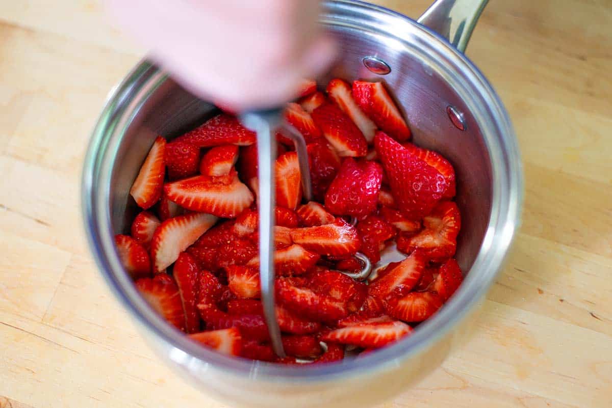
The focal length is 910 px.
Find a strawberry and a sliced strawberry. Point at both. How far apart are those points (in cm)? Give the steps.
Strawberry: pixel (369, 334), depth ≈ 36.7 cm
Sliced strawberry: pixel (211, 195), depth ≈ 40.0 cm
Gap in the image plane ≈ 8.8 cm
Depth gap = 40.0 − 36.7 = 3.3 cm
Total distance = √(gap in the image plane² + depth gap²) = √(8.8² + 3.3²) = 9.4 cm
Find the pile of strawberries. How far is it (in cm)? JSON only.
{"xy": [308, 235], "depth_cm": 39.8}
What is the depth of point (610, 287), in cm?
41.2
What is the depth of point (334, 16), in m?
0.388
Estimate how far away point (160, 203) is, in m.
0.404
